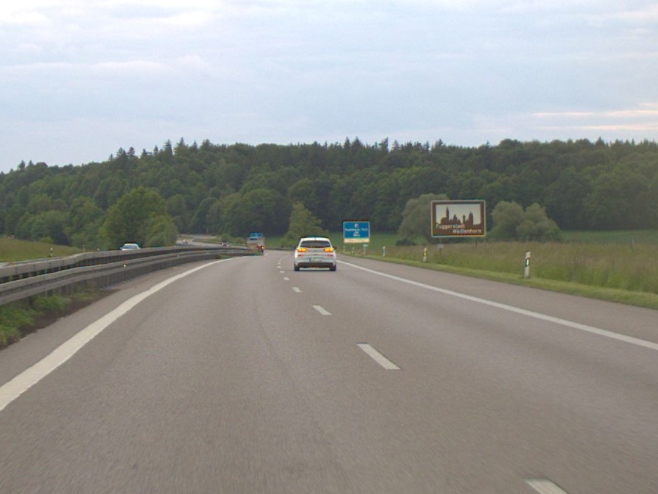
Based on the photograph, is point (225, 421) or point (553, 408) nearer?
point (225, 421)

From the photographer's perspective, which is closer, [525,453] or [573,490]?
[573,490]

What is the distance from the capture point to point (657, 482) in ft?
47.9

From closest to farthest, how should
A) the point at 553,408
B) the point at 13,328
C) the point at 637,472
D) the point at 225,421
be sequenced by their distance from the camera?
1. the point at 637,472
2. the point at 225,421
3. the point at 553,408
4. the point at 13,328

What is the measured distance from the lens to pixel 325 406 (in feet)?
66.5

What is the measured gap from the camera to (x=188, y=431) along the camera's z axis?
18.1m

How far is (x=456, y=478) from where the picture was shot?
14.7 meters

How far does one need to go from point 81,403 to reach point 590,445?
530cm

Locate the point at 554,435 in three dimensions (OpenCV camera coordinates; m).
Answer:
(1.66, 1.38, 17.84)

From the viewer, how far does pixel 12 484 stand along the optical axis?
46.2 ft

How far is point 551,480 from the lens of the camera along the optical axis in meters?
14.6

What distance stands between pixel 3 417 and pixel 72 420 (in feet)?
1.74

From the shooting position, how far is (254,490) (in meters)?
13.8

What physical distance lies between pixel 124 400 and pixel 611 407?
4.20 meters

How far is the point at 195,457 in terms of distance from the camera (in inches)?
625

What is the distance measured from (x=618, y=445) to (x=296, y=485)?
3.79 m

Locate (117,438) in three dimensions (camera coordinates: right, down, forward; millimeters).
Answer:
(-1517, 1368, 17253)

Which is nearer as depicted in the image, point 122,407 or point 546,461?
point 546,461

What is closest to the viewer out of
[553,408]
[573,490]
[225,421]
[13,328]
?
[573,490]

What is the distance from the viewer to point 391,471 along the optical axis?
593 inches

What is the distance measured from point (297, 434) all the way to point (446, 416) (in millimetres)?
2146

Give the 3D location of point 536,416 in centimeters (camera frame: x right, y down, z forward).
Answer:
(168, 137, 1962)

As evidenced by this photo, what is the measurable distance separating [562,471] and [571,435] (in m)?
2.72
